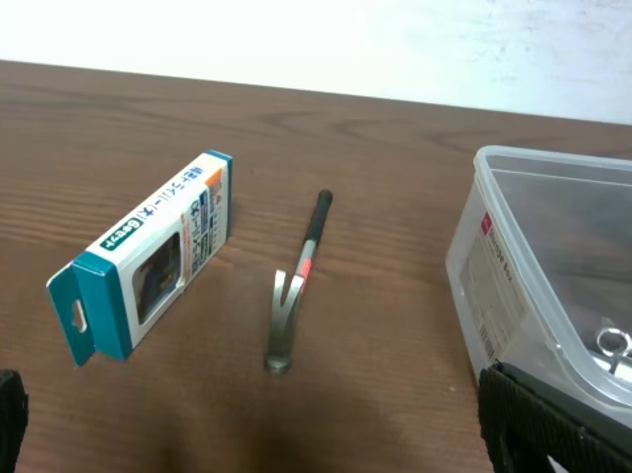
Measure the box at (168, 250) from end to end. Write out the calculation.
Physical span ≈ 14.5 cm
Edge pixels: (65, 338), (231, 198)
Span in pixels = √((231 - 65)² + (338 - 198)²) = 217 px
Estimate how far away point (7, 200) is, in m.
0.373
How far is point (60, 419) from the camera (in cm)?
23.4
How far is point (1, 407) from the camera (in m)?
0.081
